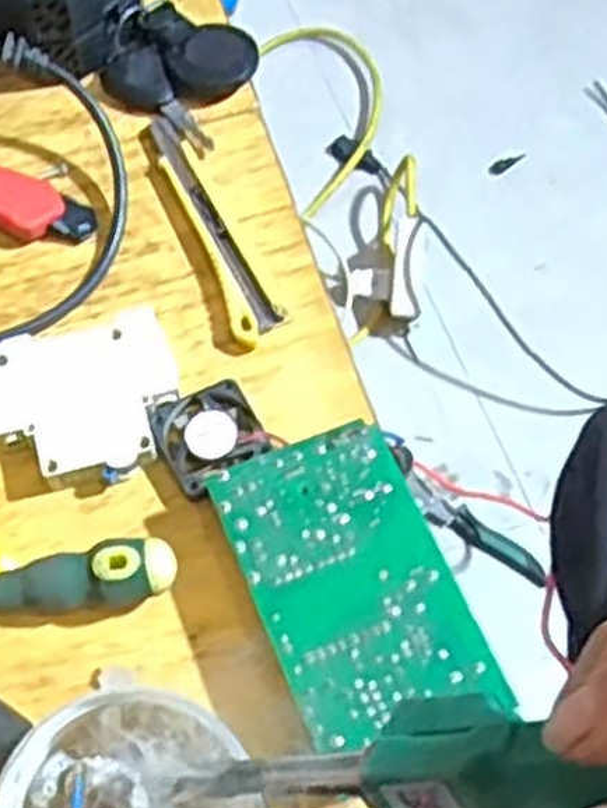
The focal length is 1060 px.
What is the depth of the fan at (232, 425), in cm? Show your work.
Edges: (150, 408), (205, 495)
Physical span ≈ 4.3 cm
Apparent span = √((205 − 150)² + (495 − 408)²) = 103 px
Depth = focal length × physical span ÷ apparent span = 1060 × 4.3 ÷ 103 = 44.3 cm
